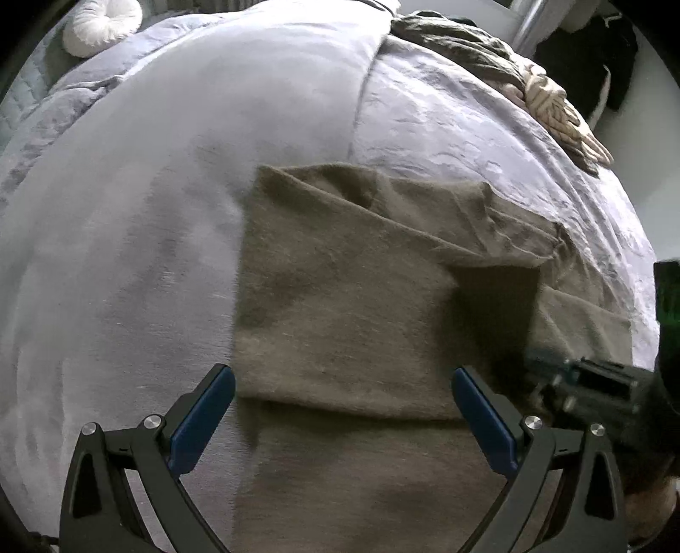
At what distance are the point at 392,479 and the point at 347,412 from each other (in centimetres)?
5.5

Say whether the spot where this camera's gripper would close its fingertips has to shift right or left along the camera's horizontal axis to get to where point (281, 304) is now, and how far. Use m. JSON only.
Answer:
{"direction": "left", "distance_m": 0.035}

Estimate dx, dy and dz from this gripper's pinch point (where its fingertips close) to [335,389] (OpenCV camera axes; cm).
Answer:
(-0.3, 2.3, 1.5)

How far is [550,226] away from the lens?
23.1 centimetres

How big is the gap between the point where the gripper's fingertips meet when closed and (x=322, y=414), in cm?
4.0

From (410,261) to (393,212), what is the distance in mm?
44

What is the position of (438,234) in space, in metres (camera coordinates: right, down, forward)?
(0.080, -0.045, 0.204)

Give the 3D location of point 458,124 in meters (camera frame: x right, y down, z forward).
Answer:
(0.160, -0.224, 0.281)

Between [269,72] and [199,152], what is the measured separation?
0.163m

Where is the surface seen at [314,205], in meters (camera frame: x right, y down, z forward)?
(-0.019, -0.060, 0.182)

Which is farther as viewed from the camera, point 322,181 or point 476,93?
point 476,93

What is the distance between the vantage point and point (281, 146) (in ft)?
0.638

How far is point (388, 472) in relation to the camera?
13.2 centimetres

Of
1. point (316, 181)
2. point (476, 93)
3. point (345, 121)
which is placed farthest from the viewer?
point (476, 93)

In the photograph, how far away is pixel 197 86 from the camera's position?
199 millimetres

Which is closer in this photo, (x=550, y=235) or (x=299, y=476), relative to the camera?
(x=299, y=476)

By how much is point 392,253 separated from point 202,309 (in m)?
0.134

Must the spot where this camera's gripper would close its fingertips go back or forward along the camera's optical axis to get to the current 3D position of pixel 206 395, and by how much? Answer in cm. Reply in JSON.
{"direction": "back", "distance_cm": 5.0}

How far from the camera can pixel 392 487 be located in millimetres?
128

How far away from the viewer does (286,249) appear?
16.7 centimetres

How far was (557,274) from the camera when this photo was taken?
21.5 cm

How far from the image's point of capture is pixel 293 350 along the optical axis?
148mm

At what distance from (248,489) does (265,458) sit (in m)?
0.025

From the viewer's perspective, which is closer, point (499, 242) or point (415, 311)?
point (415, 311)

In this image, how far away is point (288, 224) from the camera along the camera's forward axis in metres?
0.173

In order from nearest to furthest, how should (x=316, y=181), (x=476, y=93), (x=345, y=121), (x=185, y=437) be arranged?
(x=185, y=437)
(x=316, y=181)
(x=345, y=121)
(x=476, y=93)

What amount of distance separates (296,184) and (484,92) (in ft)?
1.313
